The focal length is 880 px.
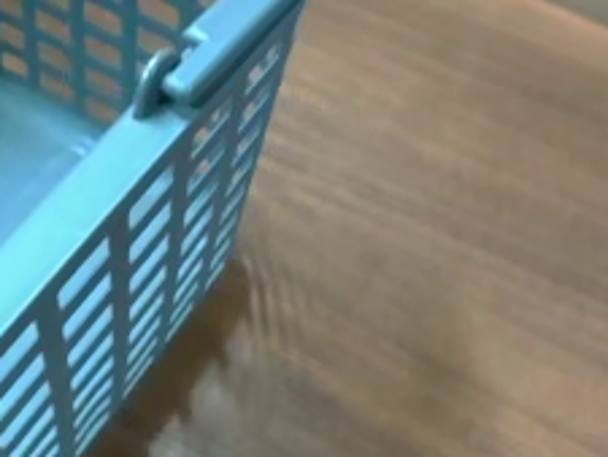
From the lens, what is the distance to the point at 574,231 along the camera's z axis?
57.1 centimetres

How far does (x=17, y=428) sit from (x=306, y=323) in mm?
245

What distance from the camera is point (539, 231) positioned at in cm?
56.8

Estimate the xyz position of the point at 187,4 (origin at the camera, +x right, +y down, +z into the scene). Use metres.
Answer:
(-0.057, -0.108, 0.420)

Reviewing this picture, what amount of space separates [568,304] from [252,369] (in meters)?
0.20

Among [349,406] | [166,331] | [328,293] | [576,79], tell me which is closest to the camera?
[166,331]

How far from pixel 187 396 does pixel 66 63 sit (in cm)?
20.5

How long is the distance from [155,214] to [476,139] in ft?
1.16

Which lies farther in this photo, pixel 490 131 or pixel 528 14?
pixel 528 14

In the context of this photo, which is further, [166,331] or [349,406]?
[349,406]

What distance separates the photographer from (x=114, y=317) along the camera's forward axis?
325 mm

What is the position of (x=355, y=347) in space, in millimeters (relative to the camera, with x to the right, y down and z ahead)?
(28, 68, 506)

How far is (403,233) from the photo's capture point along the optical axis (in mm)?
555

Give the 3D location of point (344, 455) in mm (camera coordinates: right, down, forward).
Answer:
(21, 120, 468)

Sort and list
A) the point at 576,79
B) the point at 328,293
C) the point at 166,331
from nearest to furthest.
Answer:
the point at 166,331 → the point at 328,293 → the point at 576,79

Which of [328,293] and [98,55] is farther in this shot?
[328,293]

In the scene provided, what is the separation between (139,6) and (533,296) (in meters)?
0.29

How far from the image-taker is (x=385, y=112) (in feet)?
2.01

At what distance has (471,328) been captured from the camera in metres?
0.52

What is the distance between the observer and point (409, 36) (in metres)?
0.66

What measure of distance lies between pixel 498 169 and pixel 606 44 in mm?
161

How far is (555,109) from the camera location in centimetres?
63.2

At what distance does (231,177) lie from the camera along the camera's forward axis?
0.38m
